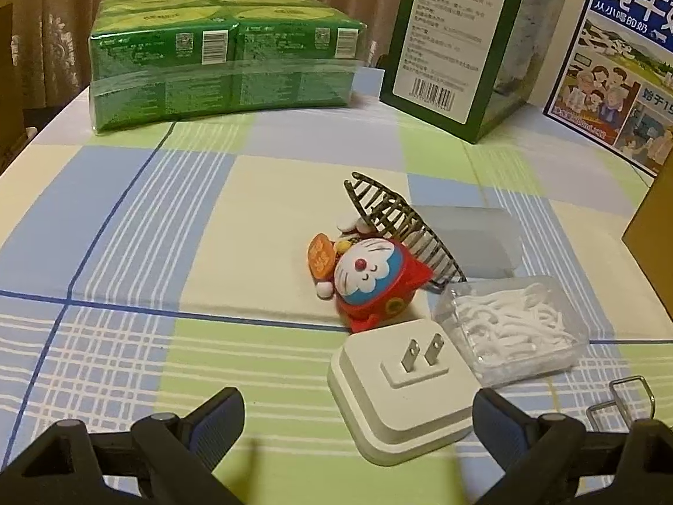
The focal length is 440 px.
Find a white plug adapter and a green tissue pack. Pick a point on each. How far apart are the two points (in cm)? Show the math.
White plug adapter: at (401, 385), depth: about 18.6 cm
Green tissue pack: at (190, 50), depth: about 31.0 cm
Offset across the image: about 29.4 cm
Depth offset = 31.0 - 18.6 = 12.4 cm
Total distance = sqrt(offset across the image^2 + depth offset^2) = sqrt(29.4^2 + 12.4^2) = 31.9 cm
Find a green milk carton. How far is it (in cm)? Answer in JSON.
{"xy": [476, 18], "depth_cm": 35.0}
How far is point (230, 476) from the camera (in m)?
0.168
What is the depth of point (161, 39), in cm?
29.0
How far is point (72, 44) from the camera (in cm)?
104.2
